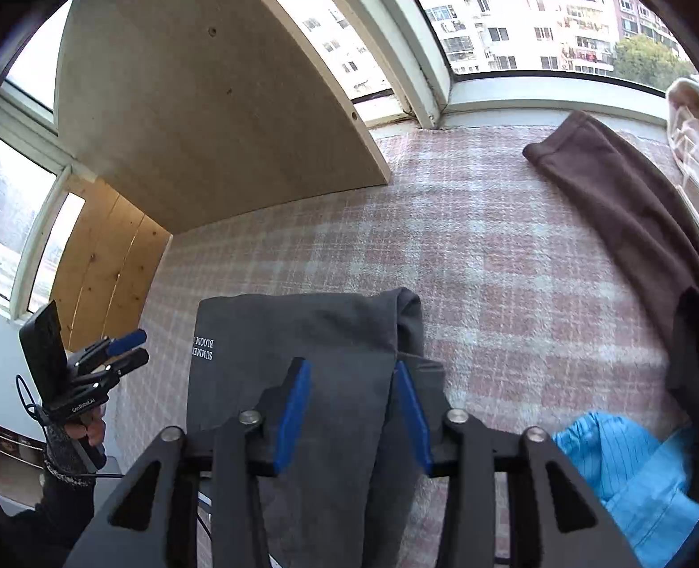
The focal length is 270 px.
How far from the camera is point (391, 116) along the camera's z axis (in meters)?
0.26

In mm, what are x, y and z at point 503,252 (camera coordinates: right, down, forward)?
(105, -22, 165)

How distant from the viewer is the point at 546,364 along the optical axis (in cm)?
12.7

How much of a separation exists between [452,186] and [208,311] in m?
0.25

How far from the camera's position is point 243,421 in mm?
71

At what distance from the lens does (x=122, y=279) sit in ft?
1.62

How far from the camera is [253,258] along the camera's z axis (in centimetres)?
31.3

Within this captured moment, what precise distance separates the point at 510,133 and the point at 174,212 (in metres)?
0.52

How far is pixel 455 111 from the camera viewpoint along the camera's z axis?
0.736 ft

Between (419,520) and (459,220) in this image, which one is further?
(459,220)

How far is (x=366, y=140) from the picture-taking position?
0.665 feet

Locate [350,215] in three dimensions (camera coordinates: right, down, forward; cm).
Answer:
(0.1, -6.4, 25.1)

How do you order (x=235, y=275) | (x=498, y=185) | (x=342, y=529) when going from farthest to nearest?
1. (x=235, y=275)
2. (x=498, y=185)
3. (x=342, y=529)

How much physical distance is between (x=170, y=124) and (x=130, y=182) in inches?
9.58

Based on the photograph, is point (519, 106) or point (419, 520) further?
point (519, 106)

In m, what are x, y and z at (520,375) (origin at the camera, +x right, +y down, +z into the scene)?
(0.102, 0.054, 0.134)

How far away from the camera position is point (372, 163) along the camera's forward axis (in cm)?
22.0

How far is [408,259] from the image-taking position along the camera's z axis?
0.20m

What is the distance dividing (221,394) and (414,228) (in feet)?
0.72

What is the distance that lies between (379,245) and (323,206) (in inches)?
3.55

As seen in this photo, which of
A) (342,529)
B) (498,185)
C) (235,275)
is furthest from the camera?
(235,275)

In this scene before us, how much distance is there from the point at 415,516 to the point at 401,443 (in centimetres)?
6.3
